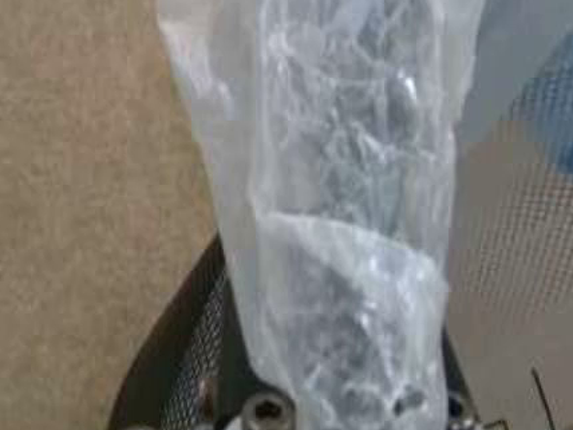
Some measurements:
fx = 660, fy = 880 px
Q1. Give me the difference in range between the point at (127, 208) and the point at (566, 387), the first being farther. Reply in plain English.
A1. 16.9 cm farther.

Q2. If I'm looking through this camera, how far away is the point at (6, 157)? Reply in plain English.
A2. 40.5 cm from the camera.

Q3. Identify whichever of the point at (504, 369) and the point at (95, 268) lies farther from the camera. Reply in plain English.
A3. I'd go with the point at (95, 268).

Q4. What's the z-distance of the point at (537, 221) from the camera? Reply in plain English.
A4. Its depth is about 24.9 cm.

Q5. Depth reading at the point at (114, 6)? Reply in plain English.
A5. I'd estimate 47.3 cm.

